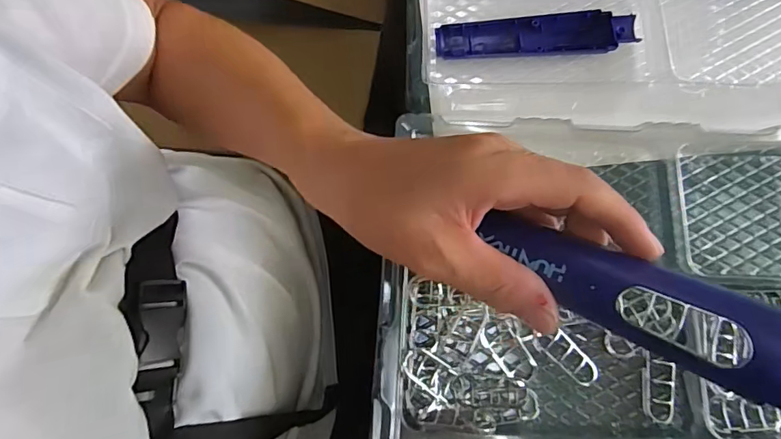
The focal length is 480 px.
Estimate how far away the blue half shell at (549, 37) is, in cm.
41.4
